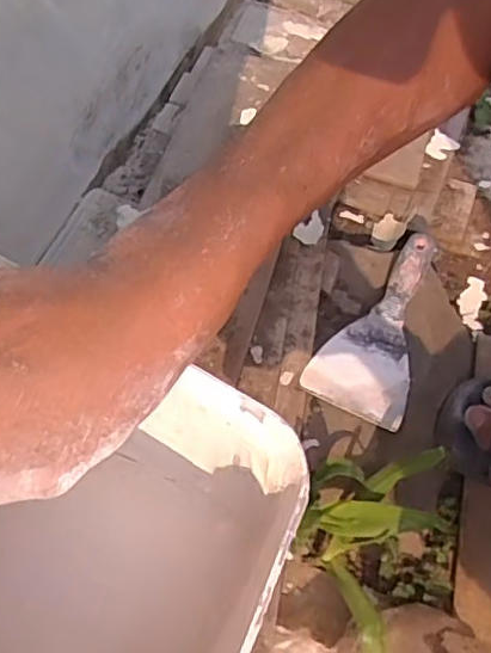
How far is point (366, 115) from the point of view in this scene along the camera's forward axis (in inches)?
9.72

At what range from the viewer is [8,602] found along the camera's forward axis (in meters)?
0.292

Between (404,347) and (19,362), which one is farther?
(404,347)

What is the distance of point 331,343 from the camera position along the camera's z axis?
628 millimetres

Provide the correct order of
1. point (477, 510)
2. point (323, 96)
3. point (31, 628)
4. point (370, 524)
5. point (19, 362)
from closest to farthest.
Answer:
1. point (19, 362)
2. point (323, 96)
3. point (31, 628)
4. point (370, 524)
5. point (477, 510)

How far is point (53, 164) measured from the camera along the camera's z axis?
64.3cm

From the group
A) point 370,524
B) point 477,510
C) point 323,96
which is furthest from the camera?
point 477,510

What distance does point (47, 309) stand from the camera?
221 millimetres

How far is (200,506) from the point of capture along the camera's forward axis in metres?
0.327

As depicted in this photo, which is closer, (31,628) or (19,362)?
(19,362)

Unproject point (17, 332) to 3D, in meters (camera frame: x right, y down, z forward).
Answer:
(-0.072, 0.001, 0.217)

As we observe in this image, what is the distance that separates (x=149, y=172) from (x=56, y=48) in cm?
20.0

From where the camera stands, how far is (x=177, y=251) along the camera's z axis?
225 millimetres

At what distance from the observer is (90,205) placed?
706mm

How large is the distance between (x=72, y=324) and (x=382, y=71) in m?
0.152

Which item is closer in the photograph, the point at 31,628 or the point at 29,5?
the point at 31,628

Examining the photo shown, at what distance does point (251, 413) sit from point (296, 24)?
76.4 cm

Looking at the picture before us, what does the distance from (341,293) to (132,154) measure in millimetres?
299

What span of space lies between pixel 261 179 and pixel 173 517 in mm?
171

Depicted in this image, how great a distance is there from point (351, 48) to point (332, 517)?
0.380 m

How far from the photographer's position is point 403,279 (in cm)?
64.3

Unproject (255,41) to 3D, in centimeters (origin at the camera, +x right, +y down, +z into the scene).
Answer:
(1.3, -39.1, 88.4)

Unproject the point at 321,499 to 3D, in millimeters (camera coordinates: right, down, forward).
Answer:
(67, 148, 598)
